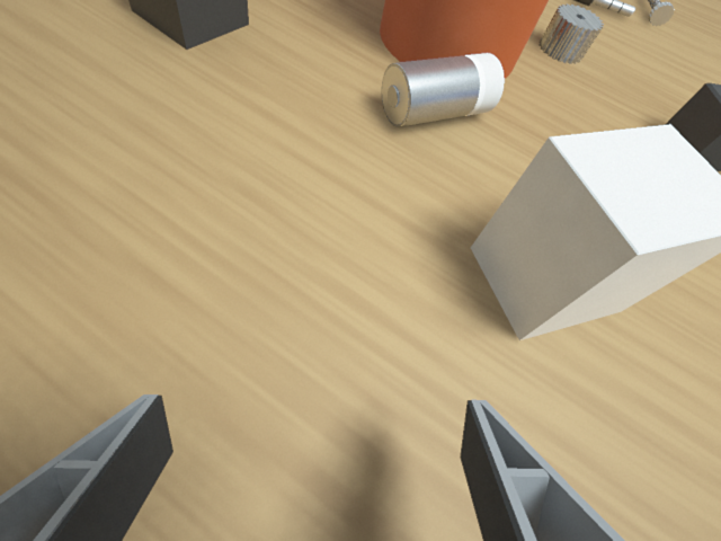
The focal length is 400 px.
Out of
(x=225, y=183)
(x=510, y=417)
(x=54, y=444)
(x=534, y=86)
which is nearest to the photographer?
(x=54, y=444)

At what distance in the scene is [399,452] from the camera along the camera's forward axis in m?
0.111

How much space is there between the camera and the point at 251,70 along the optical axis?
7.38 inches

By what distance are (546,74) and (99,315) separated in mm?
252

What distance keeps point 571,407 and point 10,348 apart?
0.165m

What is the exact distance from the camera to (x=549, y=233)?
11.4 cm

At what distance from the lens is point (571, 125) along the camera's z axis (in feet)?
0.681

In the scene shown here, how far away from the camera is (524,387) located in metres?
0.127

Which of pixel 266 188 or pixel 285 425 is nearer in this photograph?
pixel 285 425

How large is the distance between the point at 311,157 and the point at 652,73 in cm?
23.8

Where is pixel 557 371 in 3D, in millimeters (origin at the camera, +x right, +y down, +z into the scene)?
(66, 34, 132)

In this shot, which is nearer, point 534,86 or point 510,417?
point 510,417

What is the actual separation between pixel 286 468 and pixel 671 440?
121mm

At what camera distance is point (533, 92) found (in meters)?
0.218

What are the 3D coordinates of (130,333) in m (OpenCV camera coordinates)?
(-0.067, 0.018, 0.115)

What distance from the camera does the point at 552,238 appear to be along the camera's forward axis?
11.3 centimetres

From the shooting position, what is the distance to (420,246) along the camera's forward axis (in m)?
0.150

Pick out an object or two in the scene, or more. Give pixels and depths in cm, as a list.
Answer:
- block (599, 227): 9.8 cm
- bolt (660, 12): 28.5 cm
- gear (570, 34): 22.9 cm
- battery (441, 88): 16.8 cm
